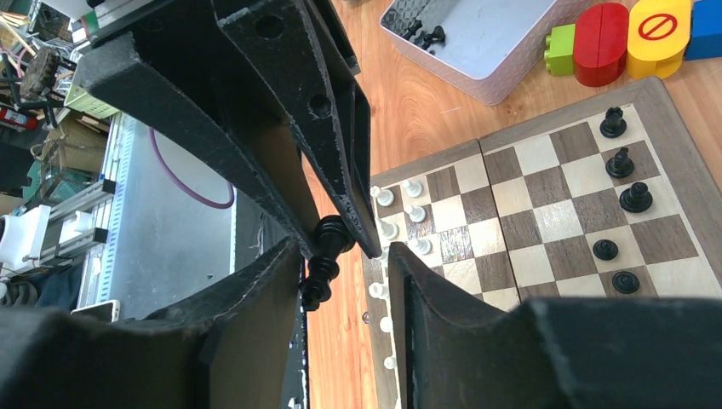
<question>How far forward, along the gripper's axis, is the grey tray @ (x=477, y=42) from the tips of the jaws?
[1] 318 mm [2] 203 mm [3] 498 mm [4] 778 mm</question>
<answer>1</answer>
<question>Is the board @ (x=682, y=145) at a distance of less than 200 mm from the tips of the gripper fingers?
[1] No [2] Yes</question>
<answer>1</answer>
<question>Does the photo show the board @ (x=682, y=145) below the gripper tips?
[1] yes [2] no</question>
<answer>2</answer>
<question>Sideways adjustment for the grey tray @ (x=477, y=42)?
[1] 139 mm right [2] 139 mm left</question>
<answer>1</answer>
